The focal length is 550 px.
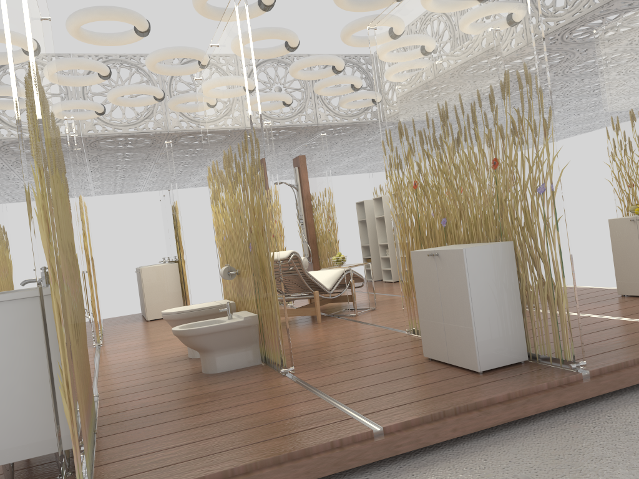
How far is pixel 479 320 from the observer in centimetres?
317

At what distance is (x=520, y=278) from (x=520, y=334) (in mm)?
332

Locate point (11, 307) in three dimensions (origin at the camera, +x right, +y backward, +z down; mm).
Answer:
(-1292, -2322, 284)

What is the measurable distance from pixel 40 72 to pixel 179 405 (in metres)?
2.01

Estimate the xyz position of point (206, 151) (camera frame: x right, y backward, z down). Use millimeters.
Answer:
(-1083, -5291, -838)

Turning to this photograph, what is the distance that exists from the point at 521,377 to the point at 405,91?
89.3 inches

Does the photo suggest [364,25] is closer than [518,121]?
No

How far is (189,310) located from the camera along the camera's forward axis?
469 cm

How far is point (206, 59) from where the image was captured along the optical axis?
4.79 m

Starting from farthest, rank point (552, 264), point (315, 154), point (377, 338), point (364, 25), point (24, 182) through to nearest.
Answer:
1. point (315, 154)
2. point (364, 25)
3. point (377, 338)
4. point (552, 264)
5. point (24, 182)

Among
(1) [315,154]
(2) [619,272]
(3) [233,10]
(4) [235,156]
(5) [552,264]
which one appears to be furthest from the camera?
(1) [315,154]

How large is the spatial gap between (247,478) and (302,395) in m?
0.98

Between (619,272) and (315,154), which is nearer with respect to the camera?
(619,272)

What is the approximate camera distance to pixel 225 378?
12.7ft

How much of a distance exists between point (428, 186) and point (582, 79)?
19.2 ft

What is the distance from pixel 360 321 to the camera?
18.5 ft

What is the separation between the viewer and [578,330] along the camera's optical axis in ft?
9.84

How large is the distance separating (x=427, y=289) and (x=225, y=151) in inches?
80.1

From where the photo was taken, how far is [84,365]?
8.79 ft

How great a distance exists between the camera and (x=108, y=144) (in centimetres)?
875

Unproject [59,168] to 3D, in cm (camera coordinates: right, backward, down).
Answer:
(-127, -270, -35)

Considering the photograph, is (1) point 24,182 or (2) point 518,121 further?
(2) point 518,121

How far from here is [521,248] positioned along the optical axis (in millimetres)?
3236
